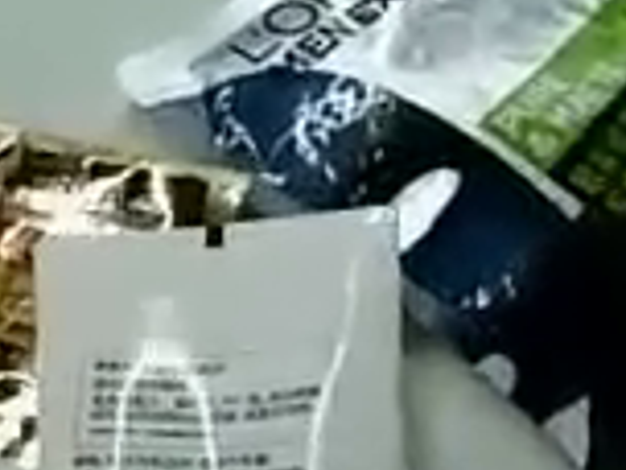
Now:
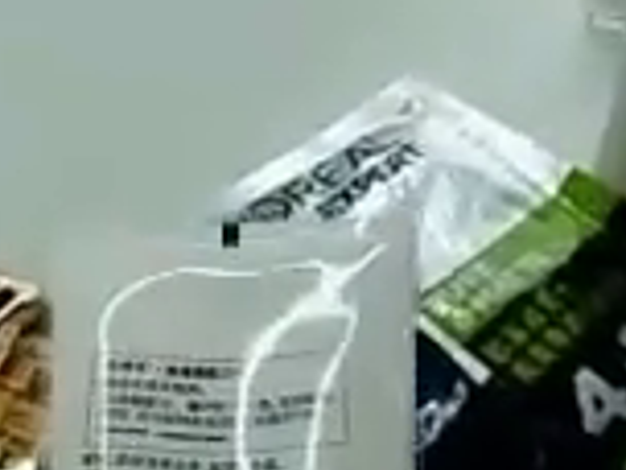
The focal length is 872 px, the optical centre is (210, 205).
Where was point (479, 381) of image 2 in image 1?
[572, 216]
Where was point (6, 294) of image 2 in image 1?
out of view
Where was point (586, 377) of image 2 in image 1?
out of view
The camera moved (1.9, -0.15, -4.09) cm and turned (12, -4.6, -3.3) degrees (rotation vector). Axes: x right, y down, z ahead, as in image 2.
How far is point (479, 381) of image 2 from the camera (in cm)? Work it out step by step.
Same point in image 1: (572, 216)
Lens distortion: too large to triangulate
Depth ≈ 18.7 cm
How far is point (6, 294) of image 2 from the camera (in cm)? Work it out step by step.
Same point in image 1: out of view, so can't triangulate
Depth ≈ 21.5 cm
